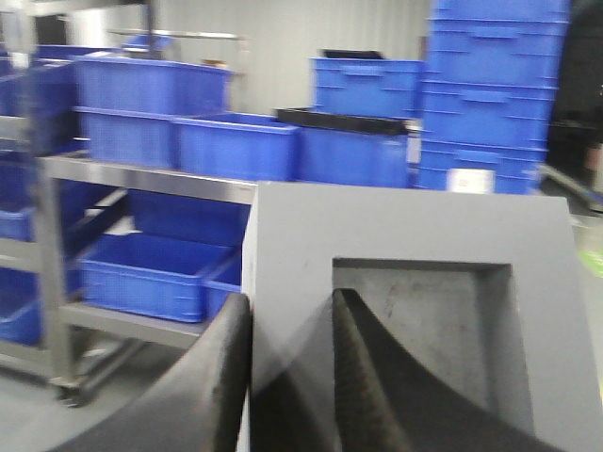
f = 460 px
### In the real world, how long is the blue bin @ column 378, row 88?
0.9 ft

### From the camera, how far is the blue bin @ column 378, row 88?
4.1 ft

### how wide would u say the blue bin @ column 378, row 88 is
0.5 ft

